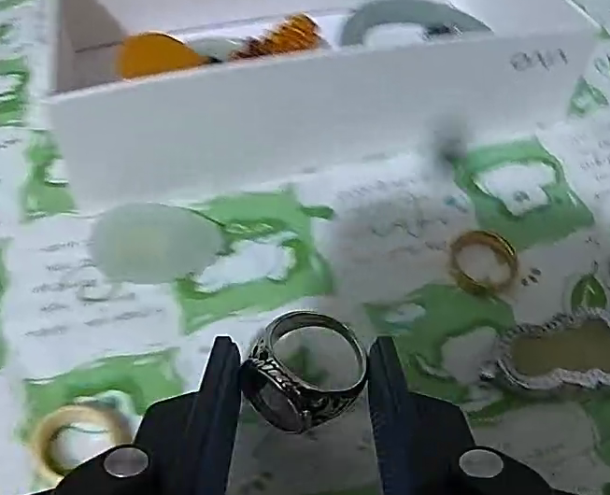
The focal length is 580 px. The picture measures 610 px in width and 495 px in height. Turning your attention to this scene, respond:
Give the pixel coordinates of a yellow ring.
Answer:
(79, 440)

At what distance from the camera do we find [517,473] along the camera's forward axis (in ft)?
0.253

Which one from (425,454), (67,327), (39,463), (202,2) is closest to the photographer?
(425,454)

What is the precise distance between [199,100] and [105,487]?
0.345 ft

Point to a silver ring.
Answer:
(304,370)

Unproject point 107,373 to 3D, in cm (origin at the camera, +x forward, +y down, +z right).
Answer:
(13.8, 3.2, -5.0)

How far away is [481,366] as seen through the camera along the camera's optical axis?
146mm

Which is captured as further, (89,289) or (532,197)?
(532,197)

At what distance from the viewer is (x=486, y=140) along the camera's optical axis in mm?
199

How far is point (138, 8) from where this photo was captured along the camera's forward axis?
0.213 m

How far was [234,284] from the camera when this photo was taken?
15.7cm

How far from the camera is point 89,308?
0.149 metres

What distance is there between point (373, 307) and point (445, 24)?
14.4 centimetres

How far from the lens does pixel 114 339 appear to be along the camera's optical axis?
0.473 feet

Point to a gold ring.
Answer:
[483, 261]

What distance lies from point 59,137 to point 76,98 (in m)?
0.014

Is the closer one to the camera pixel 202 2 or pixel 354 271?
pixel 354 271

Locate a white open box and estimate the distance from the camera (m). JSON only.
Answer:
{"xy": [304, 99], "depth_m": 0.160}

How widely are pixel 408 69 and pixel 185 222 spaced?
81 mm

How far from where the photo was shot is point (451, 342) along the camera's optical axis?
15.0cm

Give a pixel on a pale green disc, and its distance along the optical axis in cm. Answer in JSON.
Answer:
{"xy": [154, 239], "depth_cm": 16.4}

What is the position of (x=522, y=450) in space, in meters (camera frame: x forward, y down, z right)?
(0.132, 0.052, 0.055)

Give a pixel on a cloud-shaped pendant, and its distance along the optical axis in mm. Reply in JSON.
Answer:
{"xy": [565, 351], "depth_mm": 146}
